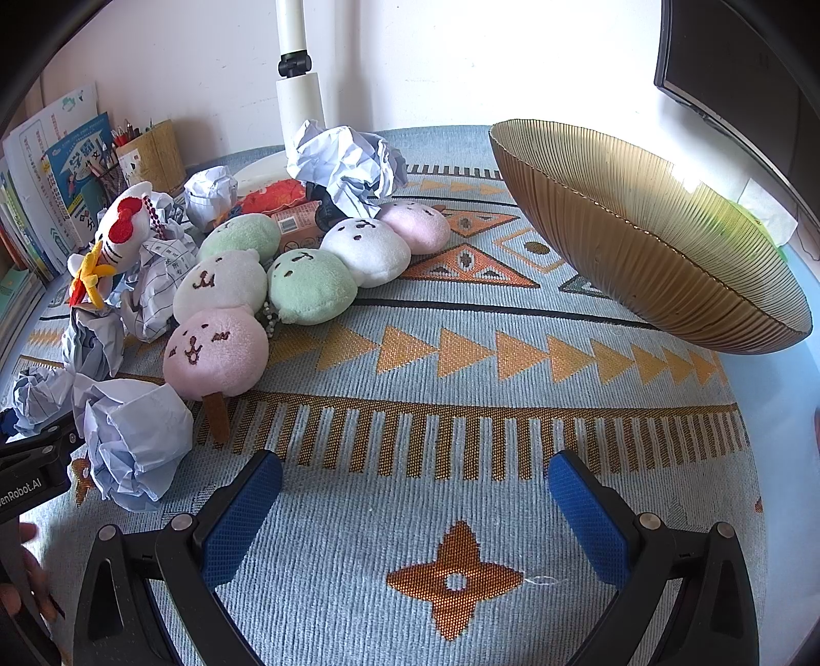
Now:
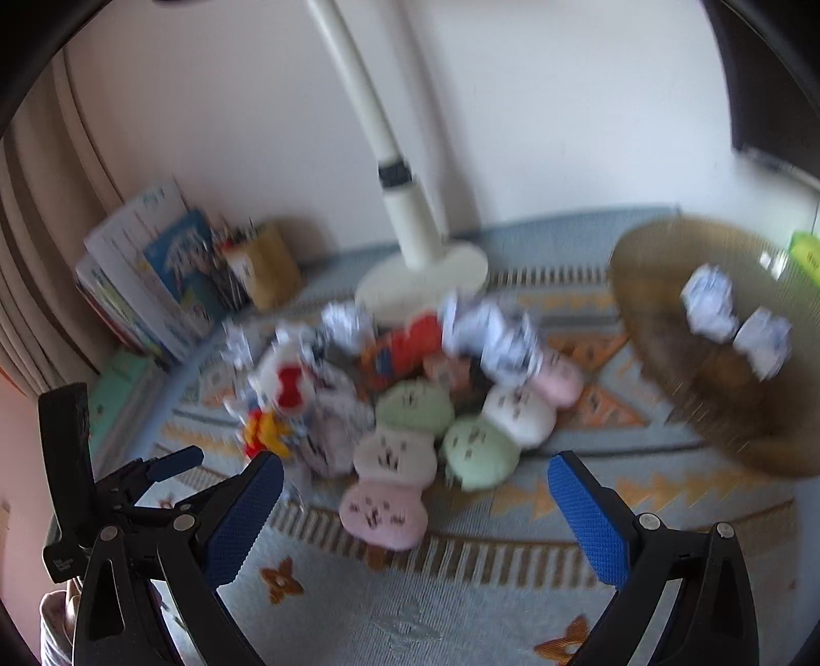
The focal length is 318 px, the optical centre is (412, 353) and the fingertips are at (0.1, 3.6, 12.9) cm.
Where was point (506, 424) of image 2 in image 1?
[343, 251]
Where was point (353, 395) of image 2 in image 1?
[189, 247]
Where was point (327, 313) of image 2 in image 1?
[190, 181]
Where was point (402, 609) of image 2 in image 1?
[199, 503]
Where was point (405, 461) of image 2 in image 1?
[220, 275]
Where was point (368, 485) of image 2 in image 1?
[185, 320]
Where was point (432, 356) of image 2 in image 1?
[283, 211]
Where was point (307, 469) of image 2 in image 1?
[119, 323]
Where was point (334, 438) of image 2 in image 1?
[154, 285]
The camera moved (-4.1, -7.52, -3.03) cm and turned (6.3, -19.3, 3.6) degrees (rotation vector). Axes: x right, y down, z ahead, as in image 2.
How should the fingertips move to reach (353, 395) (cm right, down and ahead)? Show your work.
Match in image 1: (189, 247)
Lens distortion: too large to triangulate
Depth by eye: about 24.0 cm
Right of the camera: about -4.6 cm
Down from the camera: about 3.2 cm
Offset = (right, down, depth) - fingertips = (-4.6, 3.2, 24.0) - (0.1, 3.6, 12.9) = (-4.7, -0.4, 11.1) cm
Between the fingers? no
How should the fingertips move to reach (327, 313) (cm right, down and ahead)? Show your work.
Match in image 1: (190, 181)
Lens distortion: too large to triangulate
Depth by eye: about 28.8 cm
Right of the camera: about -8.0 cm
Down from the camera: about -3.7 cm
Offset = (right, down, depth) - fingertips = (-8.0, -3.7, 28.8) - (0.1, 3.6, 12.9) = (-8.1, -7.3, 15.9) cm
Between the fingers? no
